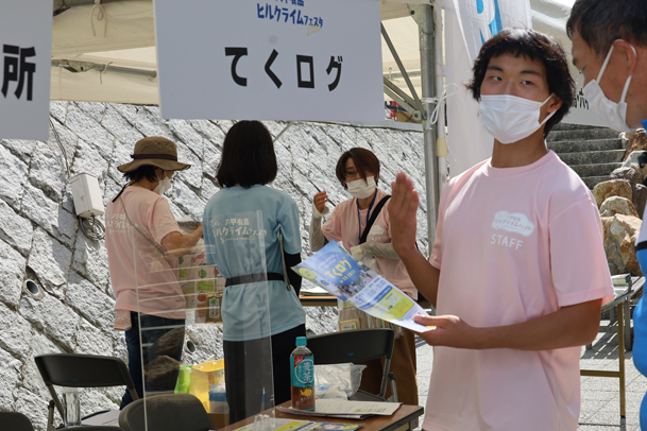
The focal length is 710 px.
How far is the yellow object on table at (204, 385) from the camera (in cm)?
254.7
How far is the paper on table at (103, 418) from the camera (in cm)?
344.9
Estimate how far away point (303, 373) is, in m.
2.543
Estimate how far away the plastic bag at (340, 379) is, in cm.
384.6
